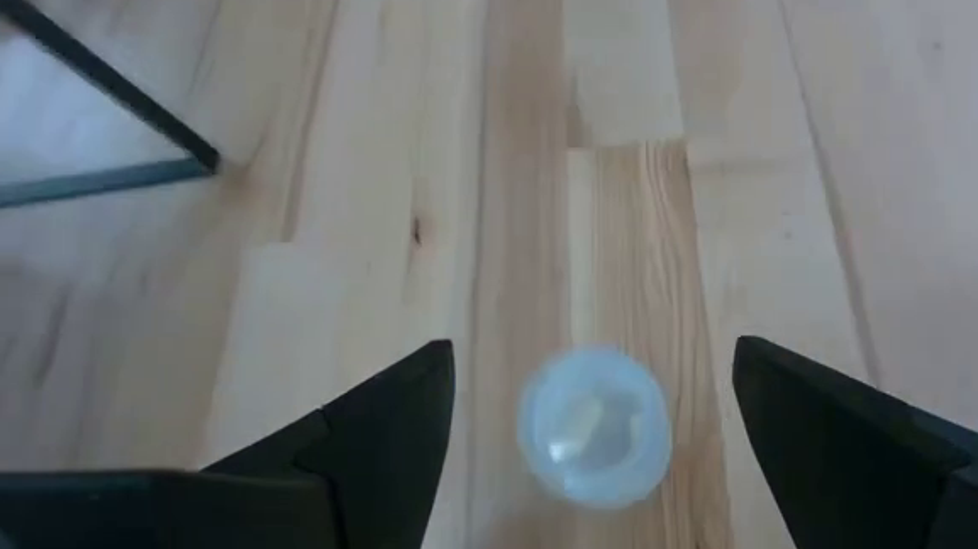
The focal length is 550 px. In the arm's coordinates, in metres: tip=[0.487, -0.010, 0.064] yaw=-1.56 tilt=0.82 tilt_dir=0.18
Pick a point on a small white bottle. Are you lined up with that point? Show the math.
Small white bottle: pixel (592, 427)
Where the gripper would land, going straight down: (596, 374)
Gap right in the picture ≈ -0.002 m
Gap up in the picture ≈ -0.011 m
Picture right, in the arm's axes = (cos(yaw), sin(yaw)) = (cos(-1.56), sin(-1.56)) = (0.011, -1.000)
Picture up, in the arm's axes = (-sin(yaw), cos(yaw)) = (1.000, 0.011)
Move = gap right × picture right + gap up × picture up = -0.002 × (0.011, -1.000) + (-0.011) × (1.000, 0.011) = (-0.011, 0.002) m
New position = tip + move = (0.487, -0.010) + (-0.011, 0.002) = (0.476, -0.008) m
Distance to move = √((-0.011)² + 0.002²) = 0.011 m
Lined up (within 0.02 m)? 0.011 < 0.02, so yes
